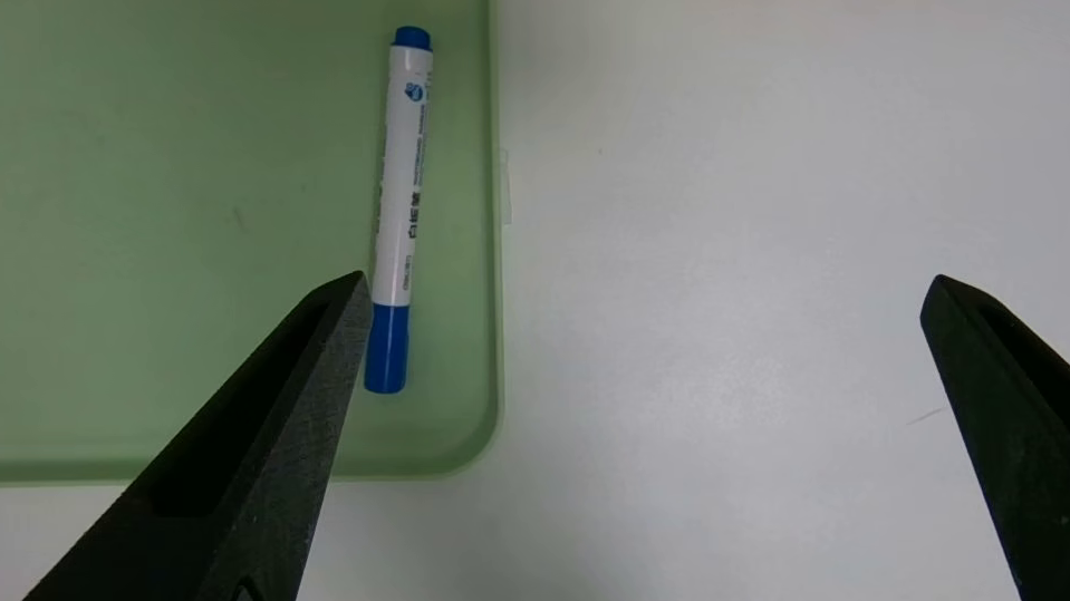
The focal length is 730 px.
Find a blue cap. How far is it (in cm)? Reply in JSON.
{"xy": [384, 378], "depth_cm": 30.3}
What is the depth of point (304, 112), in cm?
28.8
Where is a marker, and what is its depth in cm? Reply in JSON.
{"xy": [410, 55], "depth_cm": 27.0}
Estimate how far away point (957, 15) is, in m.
0.296
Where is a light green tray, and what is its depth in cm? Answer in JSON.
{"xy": [126, 71], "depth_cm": 28.0}
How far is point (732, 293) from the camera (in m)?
0.319
